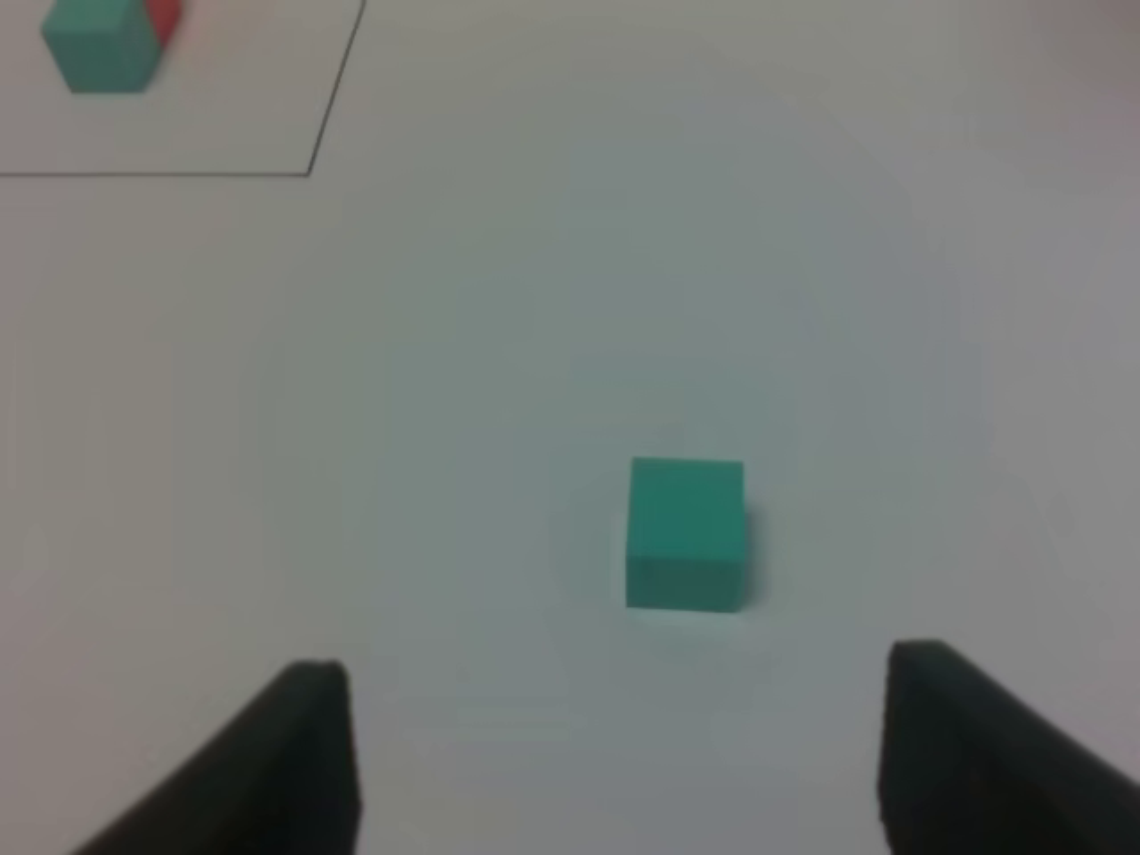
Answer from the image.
Question: Is the teal-green cube at (686, 538)'s width under 0.066m? Write 1 for yes and 0 for no.
Answer: 1

